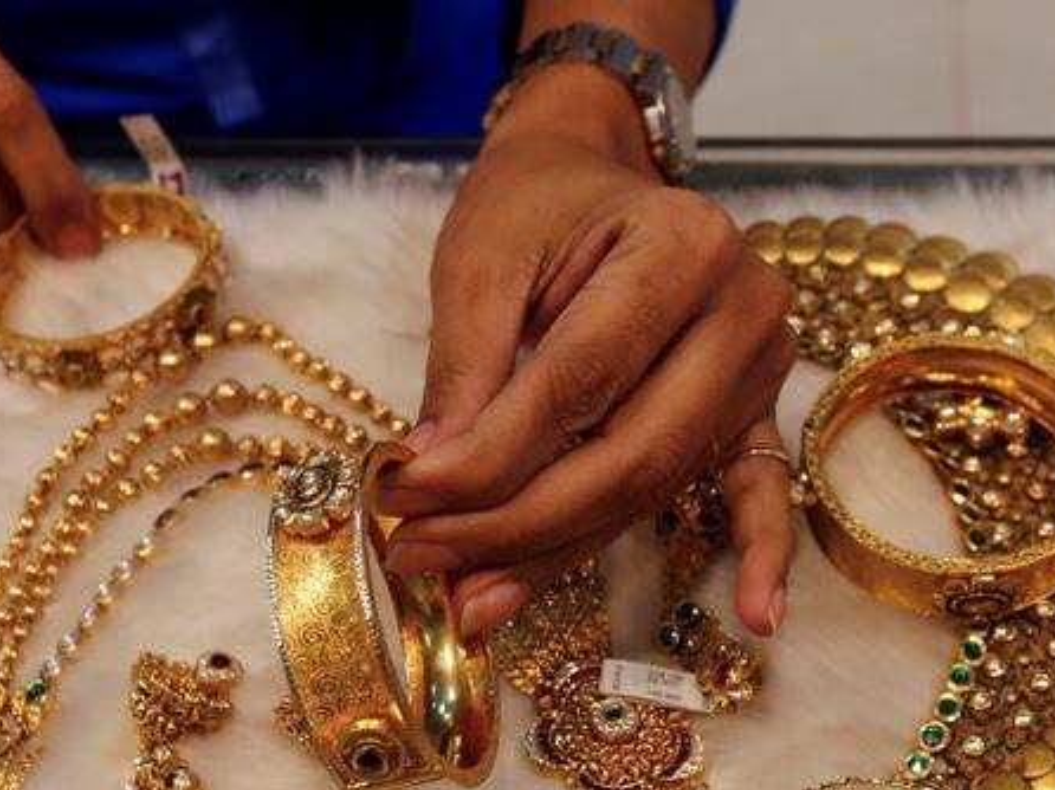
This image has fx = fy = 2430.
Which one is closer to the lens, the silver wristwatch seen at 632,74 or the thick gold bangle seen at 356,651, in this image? thick gold bangle
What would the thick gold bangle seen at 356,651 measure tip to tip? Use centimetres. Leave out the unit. 6.6
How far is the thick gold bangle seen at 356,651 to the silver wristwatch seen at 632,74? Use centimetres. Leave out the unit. 18.7
